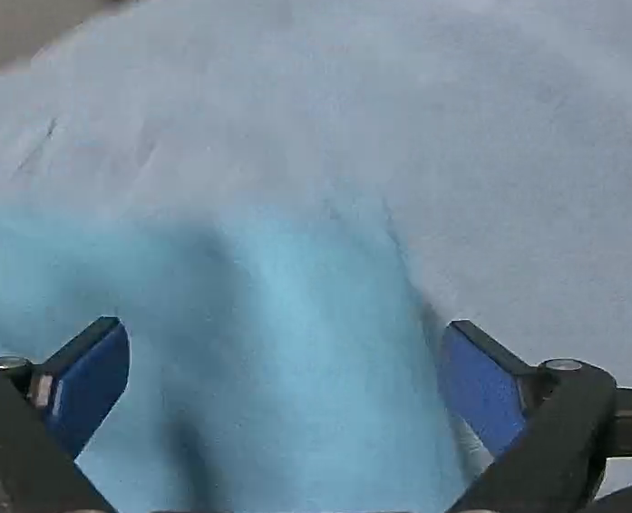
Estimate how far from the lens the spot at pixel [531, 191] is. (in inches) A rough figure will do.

11 inches

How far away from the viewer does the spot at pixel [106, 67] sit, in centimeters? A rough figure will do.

59 centimeters

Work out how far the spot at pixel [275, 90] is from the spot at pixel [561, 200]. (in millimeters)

224 millimeters

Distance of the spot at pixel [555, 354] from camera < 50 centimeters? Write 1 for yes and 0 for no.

1

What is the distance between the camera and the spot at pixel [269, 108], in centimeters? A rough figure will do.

42 centimeters

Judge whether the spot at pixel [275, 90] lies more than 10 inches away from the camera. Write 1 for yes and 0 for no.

1

